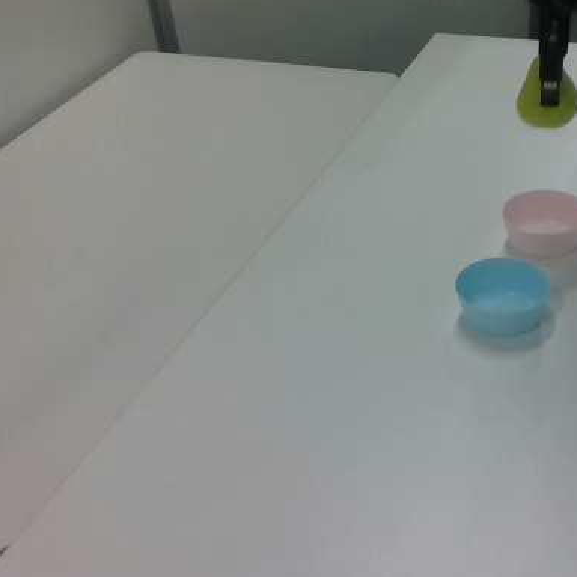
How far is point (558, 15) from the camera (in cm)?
105.6
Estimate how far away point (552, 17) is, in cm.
105.8
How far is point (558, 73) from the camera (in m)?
1.075
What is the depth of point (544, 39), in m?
1.047
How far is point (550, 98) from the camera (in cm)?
111.9
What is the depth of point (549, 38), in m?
1.047
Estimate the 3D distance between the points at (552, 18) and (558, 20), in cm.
0.7
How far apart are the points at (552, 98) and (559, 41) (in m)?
0.088
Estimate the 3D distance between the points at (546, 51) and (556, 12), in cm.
4.6
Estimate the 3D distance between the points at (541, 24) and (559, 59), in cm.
5.6
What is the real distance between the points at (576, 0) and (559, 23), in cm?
3.0
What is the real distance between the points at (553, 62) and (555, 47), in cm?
2.0
